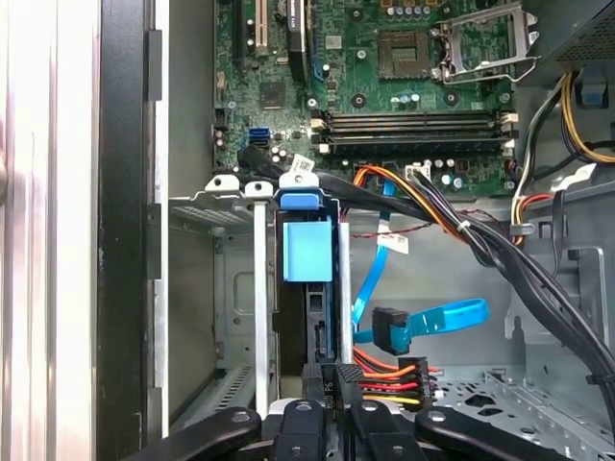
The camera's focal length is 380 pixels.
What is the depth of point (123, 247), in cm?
15.3
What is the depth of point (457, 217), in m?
0.247
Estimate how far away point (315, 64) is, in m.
0.304
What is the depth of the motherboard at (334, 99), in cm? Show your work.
Physical size ≈ 24.4 cm
Opposite edges: (215, 99), (513, 99)
Size in the image = 513 - 215 = 298 px
Depth = focal length * physical size / size in the image = 380 * 24.4 / 298 = 31.1 cm
